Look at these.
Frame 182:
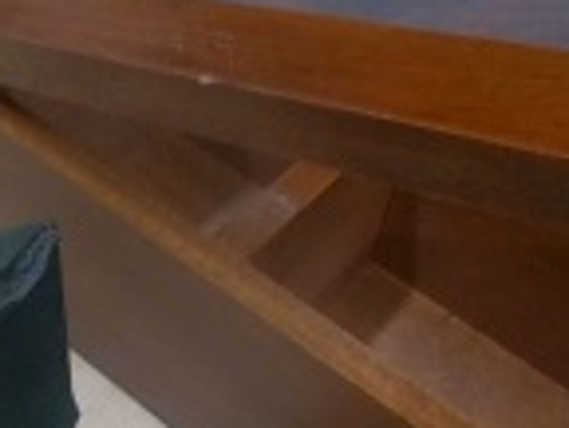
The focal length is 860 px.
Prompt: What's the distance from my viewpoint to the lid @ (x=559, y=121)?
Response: 8.6cm

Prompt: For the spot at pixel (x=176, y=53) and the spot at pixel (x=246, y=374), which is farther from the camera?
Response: the spot at pixel (x=246, y=374)

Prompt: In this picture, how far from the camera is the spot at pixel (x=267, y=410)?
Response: 14.2cm

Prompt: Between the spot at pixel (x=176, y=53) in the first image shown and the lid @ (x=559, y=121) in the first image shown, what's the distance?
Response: 5.0cm

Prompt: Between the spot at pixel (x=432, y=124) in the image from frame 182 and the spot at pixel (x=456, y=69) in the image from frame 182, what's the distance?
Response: 1.4cm

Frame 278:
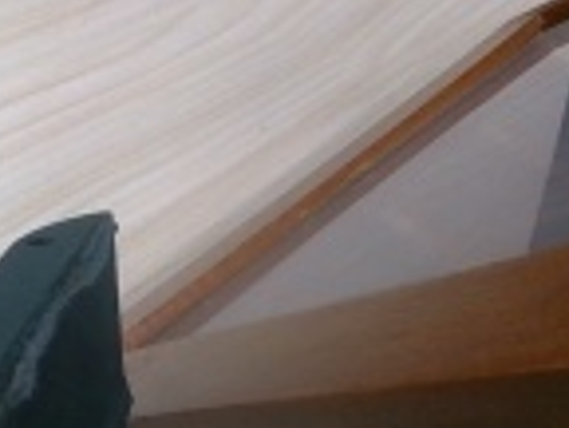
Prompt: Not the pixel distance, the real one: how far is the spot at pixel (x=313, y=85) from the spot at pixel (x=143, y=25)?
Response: 8.2cm

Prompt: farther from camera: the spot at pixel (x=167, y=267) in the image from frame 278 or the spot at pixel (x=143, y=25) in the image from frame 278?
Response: the spot at pixel (x=143, y=25) in the image from frame 278

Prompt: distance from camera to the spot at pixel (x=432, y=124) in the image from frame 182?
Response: 8.8cm

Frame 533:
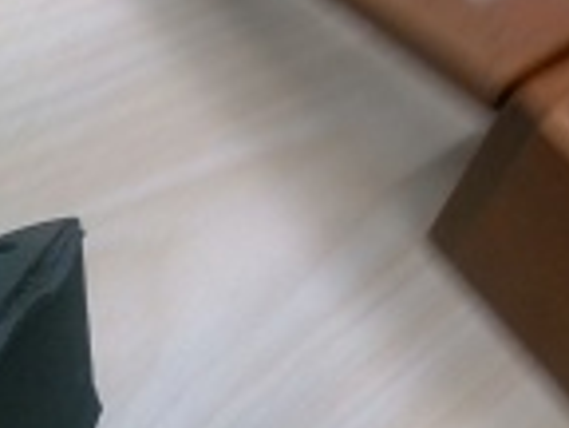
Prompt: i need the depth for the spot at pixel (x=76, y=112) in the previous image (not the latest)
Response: 33.5cm

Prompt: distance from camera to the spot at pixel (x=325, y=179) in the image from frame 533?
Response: 19.3cm

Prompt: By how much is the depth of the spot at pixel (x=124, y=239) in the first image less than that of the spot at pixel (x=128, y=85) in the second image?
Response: 22.1cm

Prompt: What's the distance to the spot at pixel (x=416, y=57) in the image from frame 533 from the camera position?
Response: 16.2cm

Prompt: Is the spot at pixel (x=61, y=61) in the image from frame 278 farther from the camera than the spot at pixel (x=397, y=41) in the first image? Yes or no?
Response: yes

